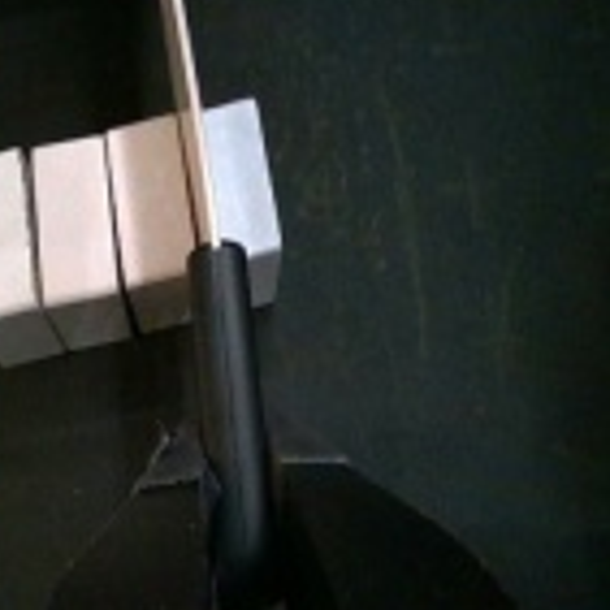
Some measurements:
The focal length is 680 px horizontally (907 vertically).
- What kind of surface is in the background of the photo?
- It is a dark, nearly black surface with faint scratch-like marks.
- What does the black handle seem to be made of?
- It seems to be made of smooth black plastic.
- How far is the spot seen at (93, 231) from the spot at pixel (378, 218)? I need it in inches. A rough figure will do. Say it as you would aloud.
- four inches
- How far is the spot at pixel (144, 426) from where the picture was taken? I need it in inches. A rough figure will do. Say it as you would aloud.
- seven inches
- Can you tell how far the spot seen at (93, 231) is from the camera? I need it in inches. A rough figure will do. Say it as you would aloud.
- six inches
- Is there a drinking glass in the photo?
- No, there isn't one.
